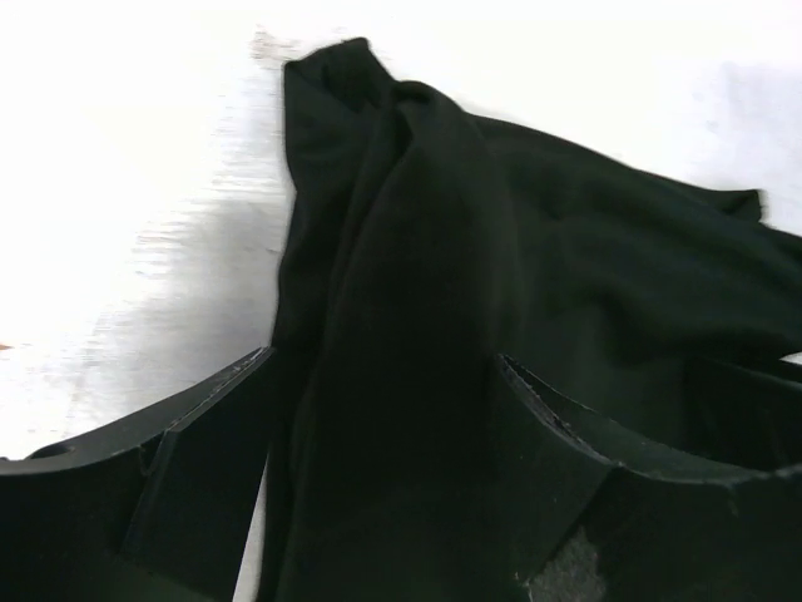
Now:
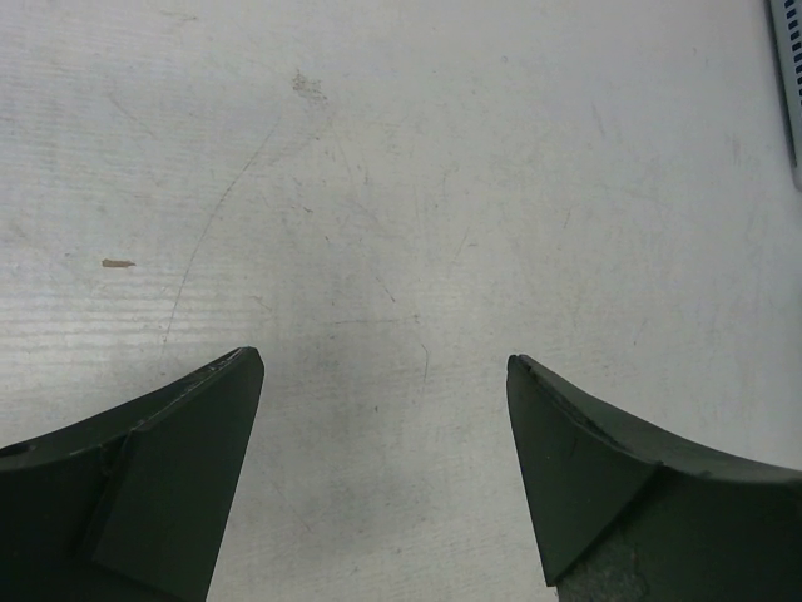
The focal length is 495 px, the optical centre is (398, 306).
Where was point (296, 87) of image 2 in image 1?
[258, 54]
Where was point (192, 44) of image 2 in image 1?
out of view
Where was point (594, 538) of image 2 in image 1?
on the gripper
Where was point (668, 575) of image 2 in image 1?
on the gripper
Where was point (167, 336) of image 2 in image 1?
hidden
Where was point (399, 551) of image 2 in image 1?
out of view
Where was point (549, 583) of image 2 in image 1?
on the gripper
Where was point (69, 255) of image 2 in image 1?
out of view
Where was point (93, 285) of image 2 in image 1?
out of view
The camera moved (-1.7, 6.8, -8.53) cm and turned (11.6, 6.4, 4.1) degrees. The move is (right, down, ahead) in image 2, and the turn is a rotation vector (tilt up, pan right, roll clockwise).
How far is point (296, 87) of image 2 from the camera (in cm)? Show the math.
In image 1: (258, 54)
Lens distortion: small
With the camera's turn undone = (258, 54) rotated by (-11.6, -6.4, -4.1) degrees = (195, 175)
Disparity in x = 195 - 296 = -101 px
Pixels from centre = 195 - 398 = -203 px
Depth = (focal length * move right - pixels from centre * move ahead) / disparity = (495 * (-1.7) - (-203) * (-8.53)) / (-101) = (-841.5 - 1731.59) / (-101) = -2573.09 / (-101) = 25.5 cm
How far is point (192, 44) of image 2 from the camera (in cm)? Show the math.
In image 1: out of view, so can't triangulate
Depth: about 23.3 cm
